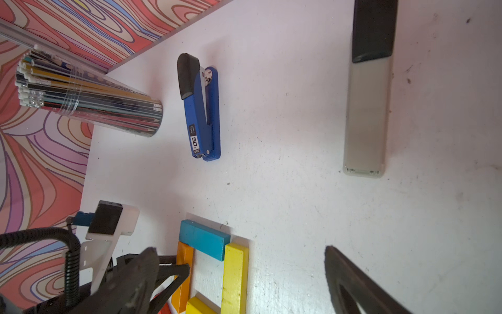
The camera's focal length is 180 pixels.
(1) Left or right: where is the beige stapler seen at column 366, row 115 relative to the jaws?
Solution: Pretty sure it's right.
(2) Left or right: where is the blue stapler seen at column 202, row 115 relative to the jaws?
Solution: Pretty sure it's left.
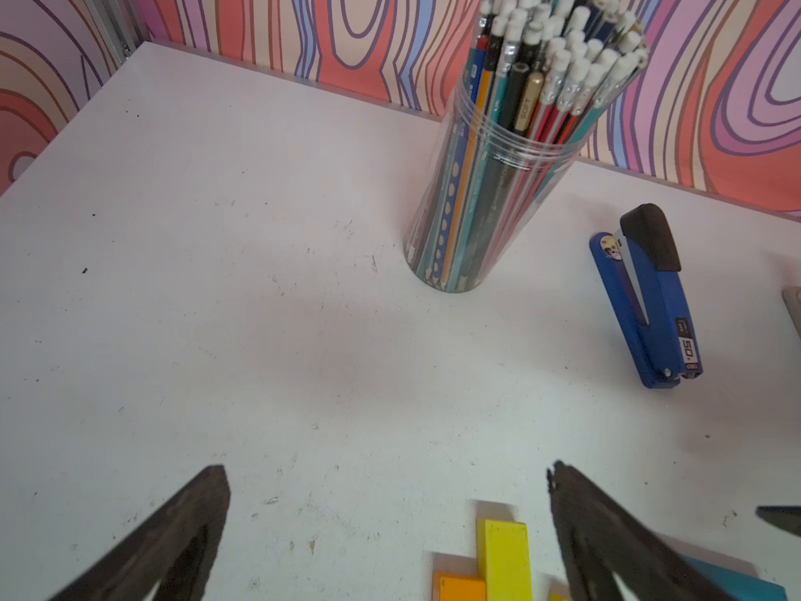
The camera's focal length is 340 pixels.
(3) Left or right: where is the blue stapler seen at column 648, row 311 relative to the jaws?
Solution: Pretty sure it's right.
